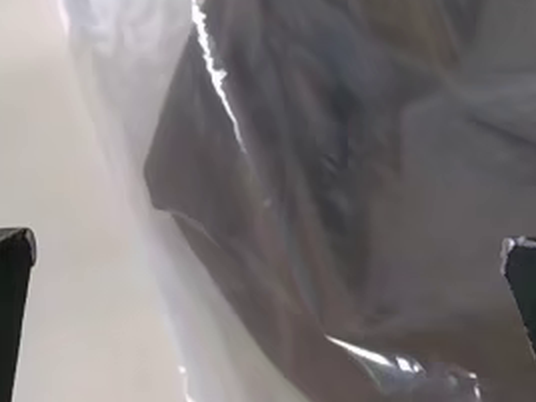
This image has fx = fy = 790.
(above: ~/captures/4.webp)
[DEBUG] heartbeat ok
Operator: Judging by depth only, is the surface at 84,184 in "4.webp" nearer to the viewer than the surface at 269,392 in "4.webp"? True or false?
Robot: False
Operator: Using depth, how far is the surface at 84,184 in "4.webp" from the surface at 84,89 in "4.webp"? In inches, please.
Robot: Straight line: 1.6 inches.
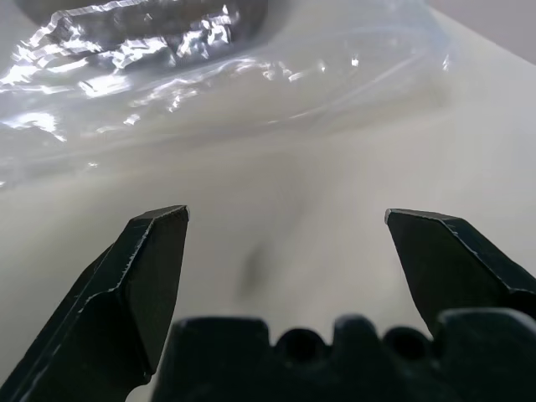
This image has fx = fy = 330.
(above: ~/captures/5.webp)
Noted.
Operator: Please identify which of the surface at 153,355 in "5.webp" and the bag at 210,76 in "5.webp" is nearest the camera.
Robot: The surface at 153,355 in "5.webp", I think.
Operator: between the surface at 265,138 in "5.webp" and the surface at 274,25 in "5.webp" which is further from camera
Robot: The surface at 274,25 in "5.webp", by depth.
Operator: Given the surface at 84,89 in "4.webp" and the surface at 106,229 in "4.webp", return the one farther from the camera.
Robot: Looks like the surface at 84,89 in "4.webp".
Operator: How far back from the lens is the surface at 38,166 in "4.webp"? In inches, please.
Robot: Around 10.1 inches.
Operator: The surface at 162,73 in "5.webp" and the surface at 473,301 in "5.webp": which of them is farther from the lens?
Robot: Probably the surface at 162,73 in "5.webp".
